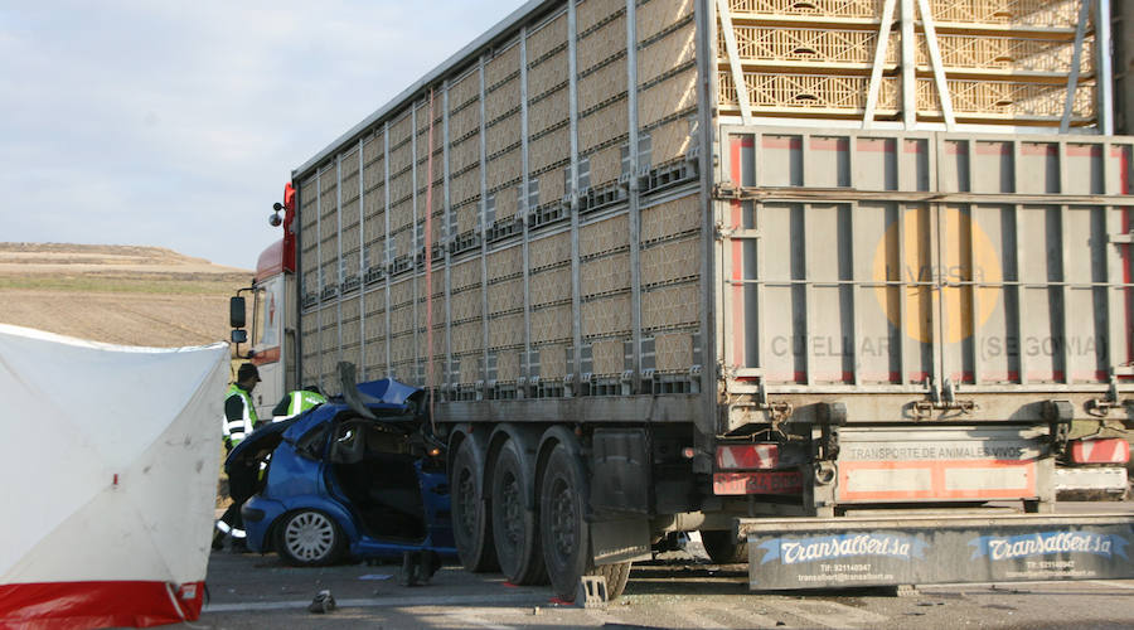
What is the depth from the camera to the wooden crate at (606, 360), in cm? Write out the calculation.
Edge pixels: (608, 339), (608, 376)
Physical size across the view ≈ 25.3 cm
Size in pixels = 376 - 339 = 37 px
Focal length ≈ 1420 px
Depth = focal length × physical size / size in pixels = 1420 × 25.3 / 37 = 971.0 cm
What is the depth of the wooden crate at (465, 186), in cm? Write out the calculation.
Edge pixels: (476, 168), (451, 203)
Physical size across the view ≈ 39.5 cm
Size in pixels = √((476 - 451)² + (203 - 168)²) = 43 px
Depth = focal length × physical size / size in pixels = 1420 × 39.5 / 43 = 1304.4 cm
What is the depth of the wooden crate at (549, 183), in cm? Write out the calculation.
Edge pixels: (528, 187), (569, 187)
Physical size across the view ≈ 30.4 cm
Size in pixels = 569 - 528 = 41 px
Depth = focal length × physical size / size in pixels = 1420 × 30.4 / 41 = 1052.9 cm
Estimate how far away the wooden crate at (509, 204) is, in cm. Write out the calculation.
Edge pixels: (515, 185), (516, 218)
Physical size across the view ≈ 27.5 cm
Size in pixels = √((516 - 515)² + (218 - 185)²) = 33 px
Depth = focal length × physical size / size in pixels = 1420 × 27.5 / 33 = 1183.3 cm
